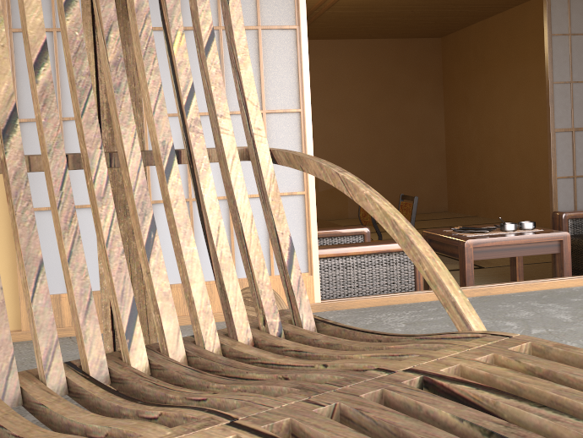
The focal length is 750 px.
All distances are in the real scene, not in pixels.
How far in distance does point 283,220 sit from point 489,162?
8530 millimetres

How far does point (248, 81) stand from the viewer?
1.31 meters

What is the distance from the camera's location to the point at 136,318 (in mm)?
1072

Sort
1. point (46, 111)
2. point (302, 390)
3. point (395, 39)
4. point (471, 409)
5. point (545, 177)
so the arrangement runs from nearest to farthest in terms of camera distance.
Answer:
point (471, 409)
point (302, 390)
point (46, 111)
point (545, 177)
point (395, 39)

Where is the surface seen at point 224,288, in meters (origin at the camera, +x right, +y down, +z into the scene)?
(-0.10, 0.11, 1.17)

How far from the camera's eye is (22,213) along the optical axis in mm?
1032

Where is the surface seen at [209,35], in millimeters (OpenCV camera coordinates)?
(-139, -314, 1278)

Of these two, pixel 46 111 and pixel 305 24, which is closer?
pixel 46 111

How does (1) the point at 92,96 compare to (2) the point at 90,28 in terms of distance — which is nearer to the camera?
(1) the point at 92,96

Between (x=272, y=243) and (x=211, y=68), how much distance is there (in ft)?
1.03

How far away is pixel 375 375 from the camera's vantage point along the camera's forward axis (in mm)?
801

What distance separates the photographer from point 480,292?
2.75 meters

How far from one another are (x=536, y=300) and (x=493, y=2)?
627 centimetres

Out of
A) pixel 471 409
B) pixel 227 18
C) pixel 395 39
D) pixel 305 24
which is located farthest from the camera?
pixel 395 39

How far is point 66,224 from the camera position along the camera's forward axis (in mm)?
1061

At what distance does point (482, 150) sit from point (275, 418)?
9.28m

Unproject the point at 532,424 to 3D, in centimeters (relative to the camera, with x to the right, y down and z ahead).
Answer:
(22, 19, 68)

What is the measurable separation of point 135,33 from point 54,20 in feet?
4.43

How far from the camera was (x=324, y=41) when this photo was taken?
33.7 ft

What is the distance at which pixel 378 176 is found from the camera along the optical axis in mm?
10568

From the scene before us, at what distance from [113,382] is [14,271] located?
5.20 ft

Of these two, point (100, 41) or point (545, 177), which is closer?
point (100, 41)

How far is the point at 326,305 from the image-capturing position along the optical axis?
264 centimetres
